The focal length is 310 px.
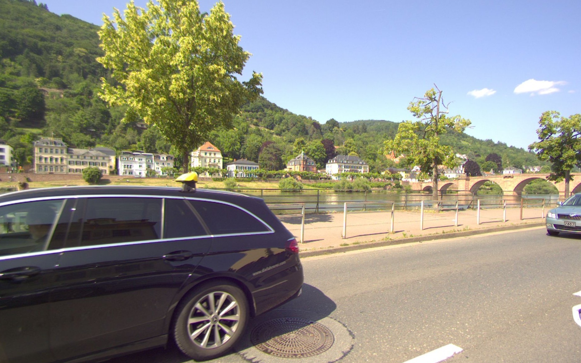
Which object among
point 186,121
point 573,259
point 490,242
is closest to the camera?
point 573,259

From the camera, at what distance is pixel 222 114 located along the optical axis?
11151mm

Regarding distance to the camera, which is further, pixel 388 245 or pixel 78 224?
pixel 388 245

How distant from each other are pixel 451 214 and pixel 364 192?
12.7 feet

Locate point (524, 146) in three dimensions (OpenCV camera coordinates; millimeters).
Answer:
(16949, -2415, 22424)

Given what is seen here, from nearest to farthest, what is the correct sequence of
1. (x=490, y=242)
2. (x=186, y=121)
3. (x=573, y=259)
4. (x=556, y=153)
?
(x=573, y=259), (x=490, y=242), (x=186, y=121), (x=556, y=153)

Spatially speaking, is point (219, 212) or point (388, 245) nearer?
point (219, 212)

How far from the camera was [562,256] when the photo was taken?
6.77 metres

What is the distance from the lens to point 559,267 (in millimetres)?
5859

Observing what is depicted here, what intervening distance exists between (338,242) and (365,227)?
251 centimetres

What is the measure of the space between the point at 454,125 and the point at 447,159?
1.64 m

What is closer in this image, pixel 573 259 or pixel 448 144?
pixel 573 259

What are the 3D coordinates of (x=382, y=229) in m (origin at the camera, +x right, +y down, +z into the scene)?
(2.85, 1.42, 9.51)

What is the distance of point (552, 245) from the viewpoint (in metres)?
7.98

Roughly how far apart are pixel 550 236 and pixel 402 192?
699 cm

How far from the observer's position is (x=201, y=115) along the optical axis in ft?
29.7

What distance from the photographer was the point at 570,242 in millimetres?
8389

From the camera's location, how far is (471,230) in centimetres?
1052

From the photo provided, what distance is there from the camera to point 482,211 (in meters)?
15.1

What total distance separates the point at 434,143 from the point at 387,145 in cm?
261

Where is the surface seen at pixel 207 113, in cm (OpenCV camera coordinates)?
(-301, -237, 1119)

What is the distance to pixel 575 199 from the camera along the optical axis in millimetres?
11447

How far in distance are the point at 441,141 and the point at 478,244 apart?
9173mm
